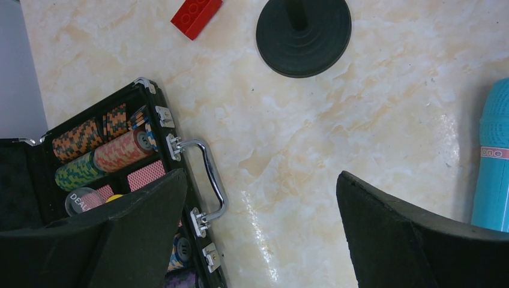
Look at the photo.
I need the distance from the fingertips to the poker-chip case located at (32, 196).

15.5 inches.

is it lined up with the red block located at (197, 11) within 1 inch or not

No.

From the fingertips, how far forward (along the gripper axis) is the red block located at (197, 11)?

10.1 inches.

